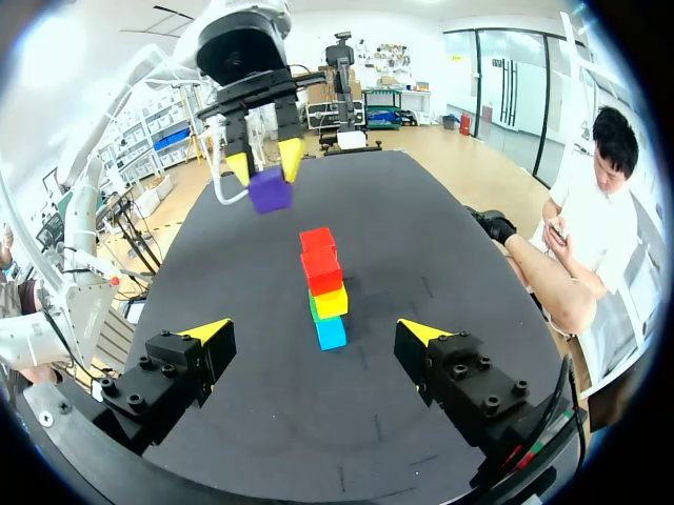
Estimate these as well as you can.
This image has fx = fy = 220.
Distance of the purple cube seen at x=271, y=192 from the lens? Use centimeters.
Roughly 18 centimeters from the viewpoint.
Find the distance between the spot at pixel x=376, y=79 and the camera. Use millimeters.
3380 millimeters.
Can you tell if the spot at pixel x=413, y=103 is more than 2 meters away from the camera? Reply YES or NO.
YES
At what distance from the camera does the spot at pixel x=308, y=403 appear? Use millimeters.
It's about 199 millimeters away.
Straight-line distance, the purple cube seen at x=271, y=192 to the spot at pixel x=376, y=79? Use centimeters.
approx 465 centimeters
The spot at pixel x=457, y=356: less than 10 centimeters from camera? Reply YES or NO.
YES
